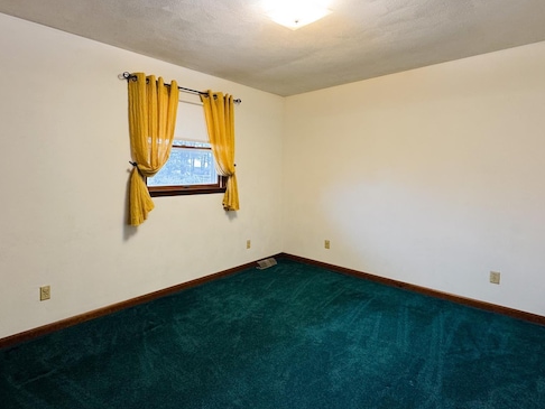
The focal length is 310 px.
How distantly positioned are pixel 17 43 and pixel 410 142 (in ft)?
12.4

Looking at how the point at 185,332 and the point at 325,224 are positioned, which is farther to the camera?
the point at 325,224

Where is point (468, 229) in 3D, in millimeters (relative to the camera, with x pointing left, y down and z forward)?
(-1939, 237, 3295)

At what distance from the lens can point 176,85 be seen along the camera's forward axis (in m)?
3.02

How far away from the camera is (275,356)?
224 centimetres

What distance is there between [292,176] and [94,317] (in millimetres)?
3085

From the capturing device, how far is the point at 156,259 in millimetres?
3103

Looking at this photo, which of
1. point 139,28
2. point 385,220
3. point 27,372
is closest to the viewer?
point 27,372

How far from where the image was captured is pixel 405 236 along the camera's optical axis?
3.68 m

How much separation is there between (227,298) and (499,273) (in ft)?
8.63

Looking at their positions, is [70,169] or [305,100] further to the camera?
[305,100]

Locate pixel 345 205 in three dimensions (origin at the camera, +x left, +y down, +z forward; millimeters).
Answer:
(-934, 5, 4113)

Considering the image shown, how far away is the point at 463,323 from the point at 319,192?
2.14 meters

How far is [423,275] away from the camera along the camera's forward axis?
3.59 metres

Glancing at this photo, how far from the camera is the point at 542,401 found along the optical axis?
197 centimetres

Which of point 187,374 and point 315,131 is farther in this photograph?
point 315,131

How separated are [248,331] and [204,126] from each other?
2228 mm

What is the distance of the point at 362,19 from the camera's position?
230cm

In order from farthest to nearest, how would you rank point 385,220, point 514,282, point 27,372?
1. point 385,220
2. point 514,282
3. point 27,372

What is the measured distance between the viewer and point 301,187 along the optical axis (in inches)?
178

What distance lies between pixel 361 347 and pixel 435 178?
2.00m

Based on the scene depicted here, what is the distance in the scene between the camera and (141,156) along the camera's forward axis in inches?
109

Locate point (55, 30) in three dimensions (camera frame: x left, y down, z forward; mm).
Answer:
(1739, -1393, 2239)
